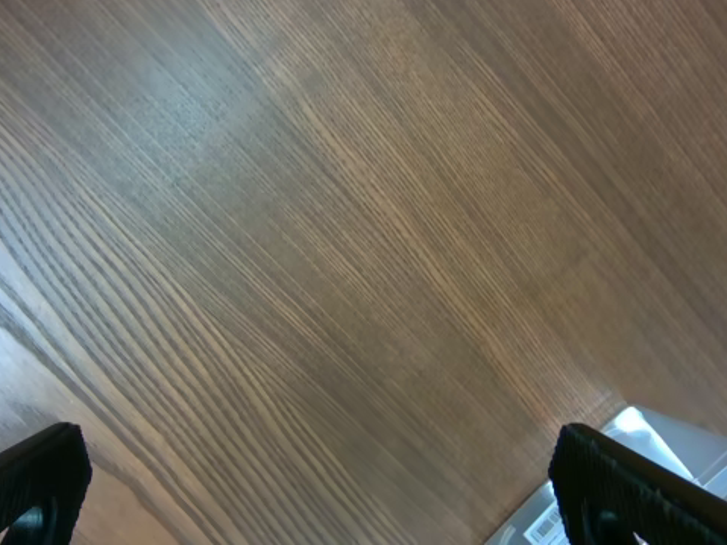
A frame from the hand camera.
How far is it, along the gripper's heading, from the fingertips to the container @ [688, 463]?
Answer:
Approx. 0.188 metres
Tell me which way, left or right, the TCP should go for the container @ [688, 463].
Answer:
Right
